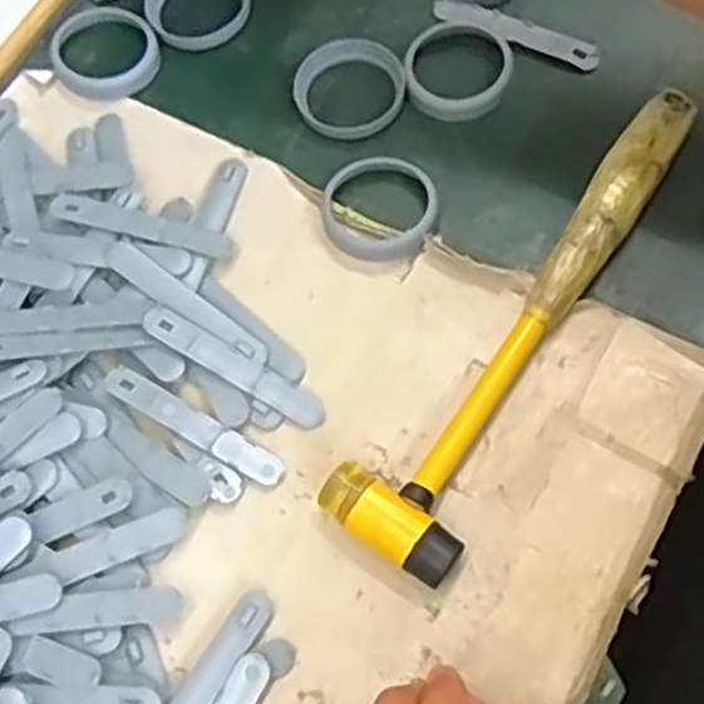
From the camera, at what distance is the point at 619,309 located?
1.364ft

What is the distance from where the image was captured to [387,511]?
373 mm

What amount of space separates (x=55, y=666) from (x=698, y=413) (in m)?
0.296

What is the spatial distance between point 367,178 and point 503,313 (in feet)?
0.332

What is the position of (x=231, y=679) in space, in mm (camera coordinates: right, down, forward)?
(-49, 133, 362)

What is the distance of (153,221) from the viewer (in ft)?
1.465

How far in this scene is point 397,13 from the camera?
501 mm

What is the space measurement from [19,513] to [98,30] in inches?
11.18

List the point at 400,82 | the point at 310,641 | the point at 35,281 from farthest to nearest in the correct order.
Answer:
the point at 400,82
the point at 35,281
the point at 310,641

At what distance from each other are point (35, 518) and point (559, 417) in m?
0.236

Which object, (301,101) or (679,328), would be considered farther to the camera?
(301,101)

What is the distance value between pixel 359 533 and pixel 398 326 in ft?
0.344

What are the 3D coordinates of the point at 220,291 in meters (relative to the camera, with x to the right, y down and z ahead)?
(-0.065, -0.030, 0.439)

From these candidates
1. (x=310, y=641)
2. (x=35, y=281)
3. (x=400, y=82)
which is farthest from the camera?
(x=400, y=82)

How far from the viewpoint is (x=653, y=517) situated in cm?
37.6

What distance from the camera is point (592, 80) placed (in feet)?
1.551

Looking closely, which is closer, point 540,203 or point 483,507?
point 483,507

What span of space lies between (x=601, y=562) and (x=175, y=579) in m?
0.182

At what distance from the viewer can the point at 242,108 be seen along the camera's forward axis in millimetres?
487

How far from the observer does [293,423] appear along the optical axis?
0.409 m

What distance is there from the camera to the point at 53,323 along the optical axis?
0.422m

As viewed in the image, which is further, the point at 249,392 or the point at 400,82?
the point at 400,82

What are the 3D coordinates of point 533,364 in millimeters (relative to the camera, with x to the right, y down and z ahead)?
(84, 6, 409)
